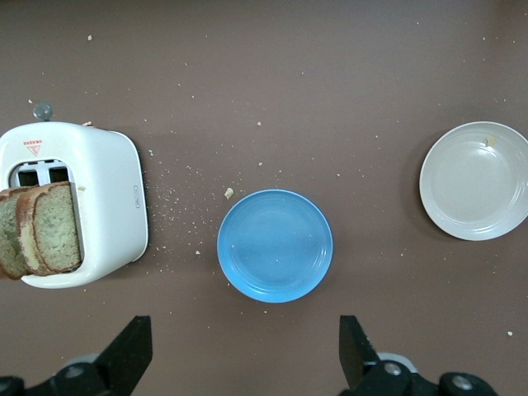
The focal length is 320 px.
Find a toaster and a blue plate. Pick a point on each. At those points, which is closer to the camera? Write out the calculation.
Toaster: pixel (41, 153), depth ≈ 40.7 cm
Blue plate: pixel (274, 247), depth ≈ 56.5 cm
Depths: 40.7 < 56.5
Closer to the camera: toaster
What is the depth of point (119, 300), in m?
0.59
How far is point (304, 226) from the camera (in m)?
0.56
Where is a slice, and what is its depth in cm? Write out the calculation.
Position in the image: (46, 228)
Opposite edges: (40, 186), (53, 273)
Apparent span = √((53 - 40)² + (273 - 186)²) = 88 px
Actual span ≈ 10.5 cm
Distance = focal length × actual span / apparent span = 320 × 10.5 / 88 = 38.2 cm
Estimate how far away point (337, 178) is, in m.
0.56
